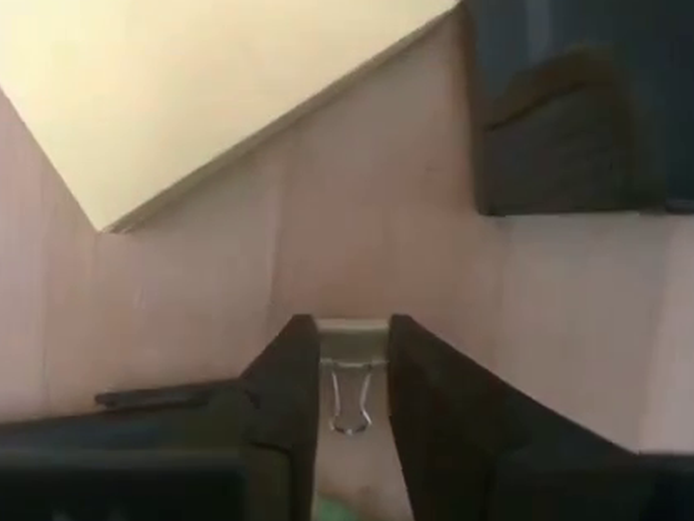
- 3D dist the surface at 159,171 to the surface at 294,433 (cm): 5.1
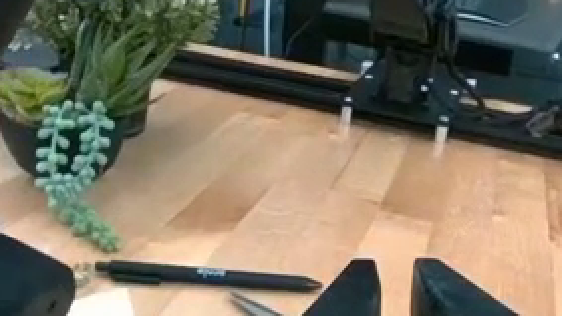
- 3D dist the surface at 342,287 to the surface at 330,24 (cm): 97.1
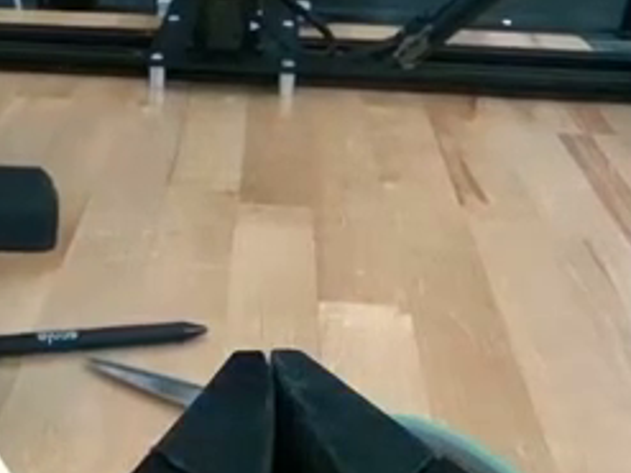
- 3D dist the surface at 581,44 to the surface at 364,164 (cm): 29.3
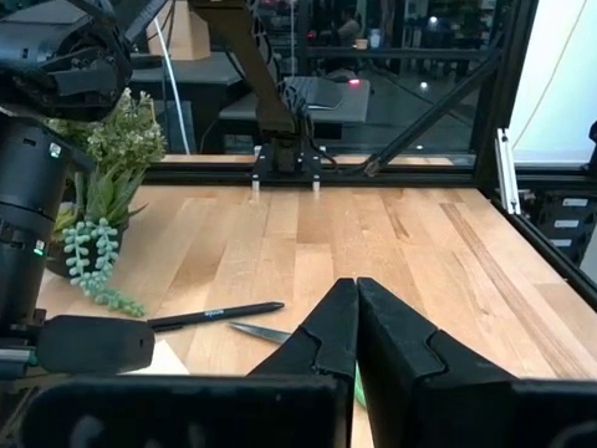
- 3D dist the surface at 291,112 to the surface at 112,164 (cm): 29.7
